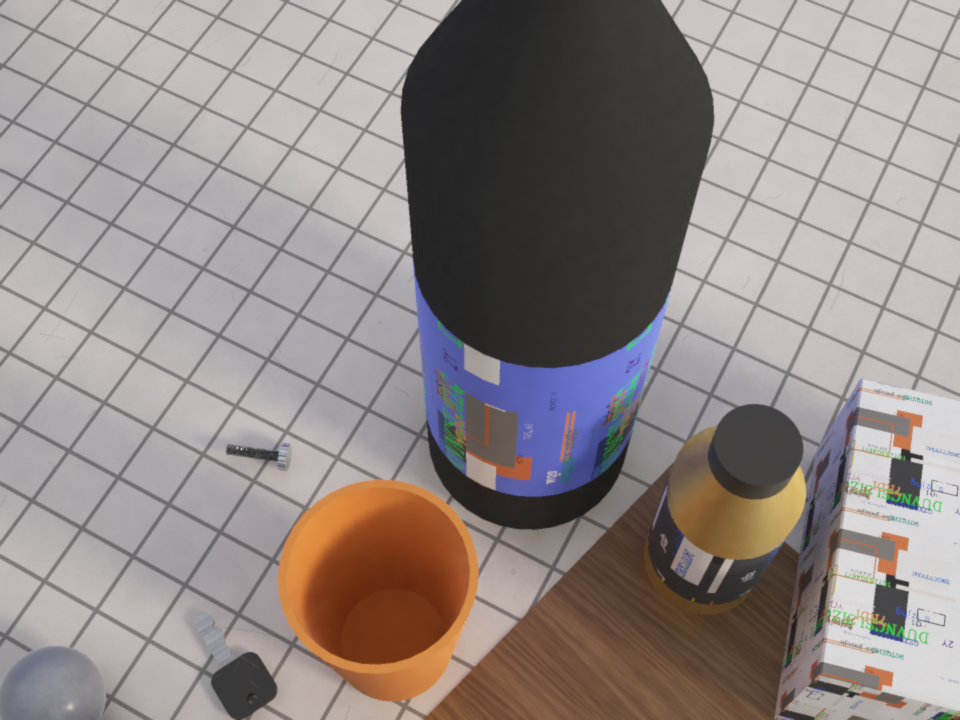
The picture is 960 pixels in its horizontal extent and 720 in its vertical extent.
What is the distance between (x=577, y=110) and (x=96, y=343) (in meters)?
0.34

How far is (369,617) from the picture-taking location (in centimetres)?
52.5

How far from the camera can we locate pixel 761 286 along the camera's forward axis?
60.1cm

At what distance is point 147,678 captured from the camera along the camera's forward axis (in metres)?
0.52

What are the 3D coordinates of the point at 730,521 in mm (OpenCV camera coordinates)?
(87, 56, 446)

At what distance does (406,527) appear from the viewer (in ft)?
1.57

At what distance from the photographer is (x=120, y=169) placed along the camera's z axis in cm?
63.0

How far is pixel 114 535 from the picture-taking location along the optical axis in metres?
0.55

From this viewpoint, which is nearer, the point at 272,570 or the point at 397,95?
the point at 272,570

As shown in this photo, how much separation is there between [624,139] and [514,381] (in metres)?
0.12

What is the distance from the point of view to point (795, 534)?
546 millimetres

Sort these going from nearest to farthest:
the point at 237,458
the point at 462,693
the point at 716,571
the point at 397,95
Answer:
the point at 716,571 → the point at 462,693 → the point at 237,458 → the point at 397,95

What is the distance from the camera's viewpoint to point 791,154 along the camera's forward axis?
0.64 m

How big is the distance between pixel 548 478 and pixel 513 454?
0.03 meters

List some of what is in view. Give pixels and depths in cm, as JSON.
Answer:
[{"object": "cup", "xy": [380, 585], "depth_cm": 52.6}, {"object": "bolt", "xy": [264, 454], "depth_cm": 55.3}]

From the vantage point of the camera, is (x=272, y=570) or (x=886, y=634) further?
(x=272, y=570)

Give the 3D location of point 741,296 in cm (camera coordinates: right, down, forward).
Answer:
(12.2, -3.0, 59.8)

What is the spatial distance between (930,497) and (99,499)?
1.116 feet
